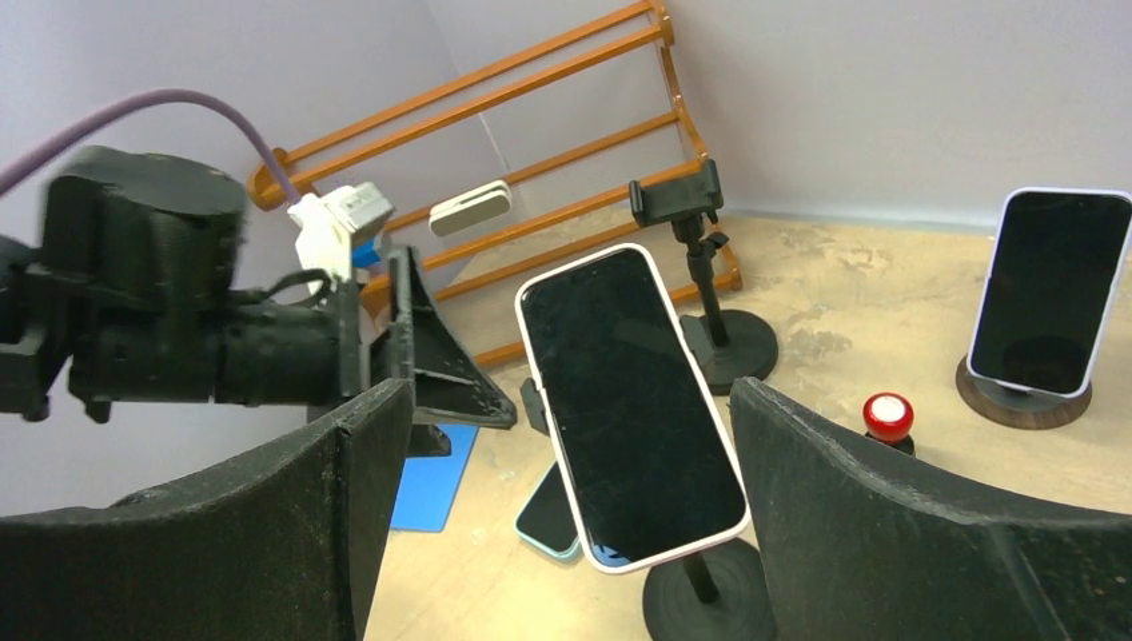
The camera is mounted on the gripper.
If both were the same real size, which would look bigger in the photo: the red-capped knob at (889, 414) or the phone at (634, 426)?

the phone

Pushing it away from the image centre, which direction does the red-capped knob at (889, 414) go: left or right?

right

With columns numbered from the left edge, is the column shift that would bring the red-capped knob at (889, 414) to the centre positive or negative?

negative

